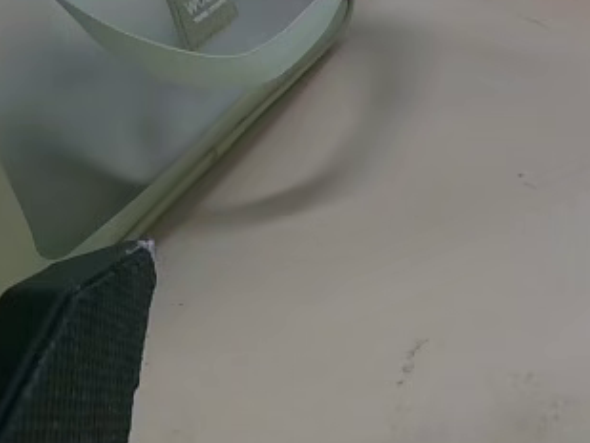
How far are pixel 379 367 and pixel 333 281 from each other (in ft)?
0.12

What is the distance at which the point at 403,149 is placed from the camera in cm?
29.3

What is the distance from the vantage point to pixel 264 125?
1.024ft

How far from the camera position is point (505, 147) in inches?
11.35

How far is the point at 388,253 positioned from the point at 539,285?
0.162ft

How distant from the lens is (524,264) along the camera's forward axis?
0.783 ft

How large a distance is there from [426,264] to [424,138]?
2.84 inches

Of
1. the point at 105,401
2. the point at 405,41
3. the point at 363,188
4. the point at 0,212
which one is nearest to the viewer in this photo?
the point at 105,401

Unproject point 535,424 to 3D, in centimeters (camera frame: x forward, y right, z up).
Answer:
(19.3, 6.2, -5.2)

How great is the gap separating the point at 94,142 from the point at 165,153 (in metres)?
0.03

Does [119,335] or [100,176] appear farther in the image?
[100,176]

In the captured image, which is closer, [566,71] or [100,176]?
[100,176]

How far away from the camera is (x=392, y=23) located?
37.9 cm

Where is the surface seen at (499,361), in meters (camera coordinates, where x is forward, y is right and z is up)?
(0.211, 0.058, -0.039)

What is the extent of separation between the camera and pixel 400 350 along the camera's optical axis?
218 millimetres

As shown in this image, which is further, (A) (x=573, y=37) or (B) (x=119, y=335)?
(A) (x=573, y=37)

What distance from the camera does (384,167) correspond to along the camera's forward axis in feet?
0.94

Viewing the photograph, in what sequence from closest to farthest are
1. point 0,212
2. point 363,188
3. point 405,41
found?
point 0,212 < point 363,188 < point 405,41

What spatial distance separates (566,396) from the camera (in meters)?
0.20

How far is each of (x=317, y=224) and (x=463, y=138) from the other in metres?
0.07

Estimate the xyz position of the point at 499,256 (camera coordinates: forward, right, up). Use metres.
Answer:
(0.243, 0.067, -0.011)

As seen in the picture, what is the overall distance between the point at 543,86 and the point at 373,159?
0.09 meters

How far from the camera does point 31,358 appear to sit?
6.9 cm
